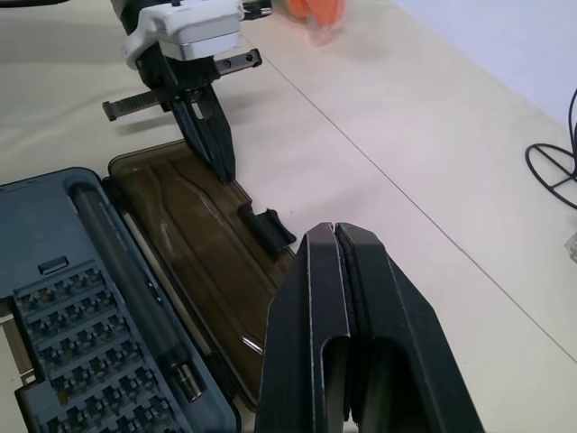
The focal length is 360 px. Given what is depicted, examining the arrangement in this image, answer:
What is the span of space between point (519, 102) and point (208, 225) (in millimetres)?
579

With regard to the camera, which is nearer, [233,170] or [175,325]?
[175,325]

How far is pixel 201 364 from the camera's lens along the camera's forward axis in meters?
0.194

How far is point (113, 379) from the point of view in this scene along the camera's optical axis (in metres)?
0.181

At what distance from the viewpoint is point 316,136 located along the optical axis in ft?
1.241

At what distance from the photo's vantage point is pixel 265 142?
1.137 ft

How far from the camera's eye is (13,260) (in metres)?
0.205

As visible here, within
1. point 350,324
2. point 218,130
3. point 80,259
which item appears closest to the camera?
point 350,324

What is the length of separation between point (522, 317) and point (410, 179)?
16.3 centimetres

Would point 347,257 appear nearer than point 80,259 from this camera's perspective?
Yes

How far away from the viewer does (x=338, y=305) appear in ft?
0.205

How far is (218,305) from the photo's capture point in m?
0.225

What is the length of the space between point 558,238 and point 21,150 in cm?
51.4

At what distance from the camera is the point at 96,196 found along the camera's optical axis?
240mm

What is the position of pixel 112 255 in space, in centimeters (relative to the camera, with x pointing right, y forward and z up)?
(-10.7, 22.0, -2.5)

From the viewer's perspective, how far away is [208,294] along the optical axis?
0.228 meters

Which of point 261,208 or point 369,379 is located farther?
point 261,208

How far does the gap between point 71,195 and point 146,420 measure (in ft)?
0.491

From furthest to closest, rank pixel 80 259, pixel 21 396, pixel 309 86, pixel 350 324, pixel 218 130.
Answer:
1. pixel 309 86
2. pixel 218 130
3. pixel 80 259
4. pixel 21 396
5. pixel 350 324

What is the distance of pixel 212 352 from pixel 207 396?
0.082 ft

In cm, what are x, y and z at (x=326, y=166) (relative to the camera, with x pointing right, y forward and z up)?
(4.2, 35.1, 4.9)

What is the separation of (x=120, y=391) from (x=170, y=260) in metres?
0.082

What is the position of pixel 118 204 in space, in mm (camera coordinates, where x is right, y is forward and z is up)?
(-116, 247, 8)
